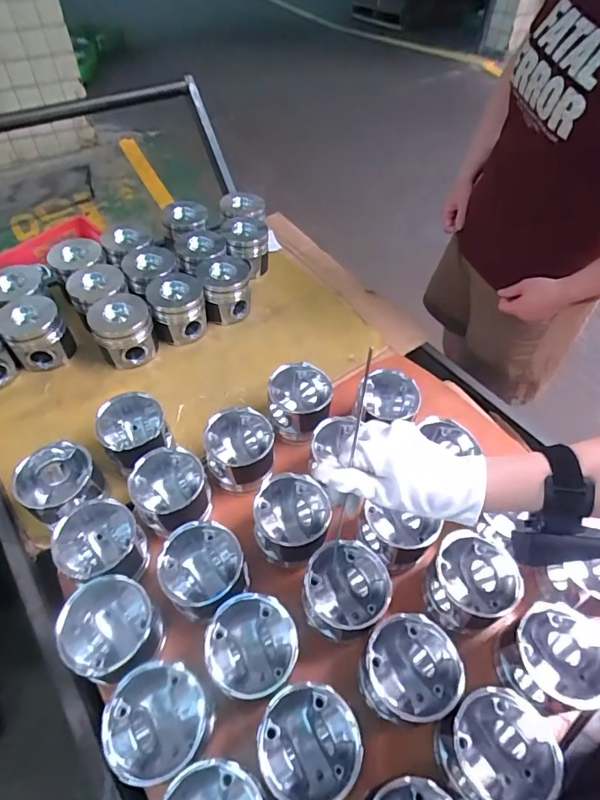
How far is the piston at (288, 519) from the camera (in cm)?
58.9
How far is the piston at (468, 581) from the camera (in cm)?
56.2
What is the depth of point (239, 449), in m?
0.621
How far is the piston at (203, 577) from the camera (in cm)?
55.4
